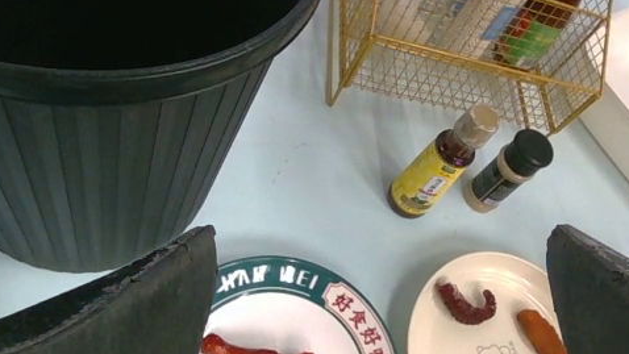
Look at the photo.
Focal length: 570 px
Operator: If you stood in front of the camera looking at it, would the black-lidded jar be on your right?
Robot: no
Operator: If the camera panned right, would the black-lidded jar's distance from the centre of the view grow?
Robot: no
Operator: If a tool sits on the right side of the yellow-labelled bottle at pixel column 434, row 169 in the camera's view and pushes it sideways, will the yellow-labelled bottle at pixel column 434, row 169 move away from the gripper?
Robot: no
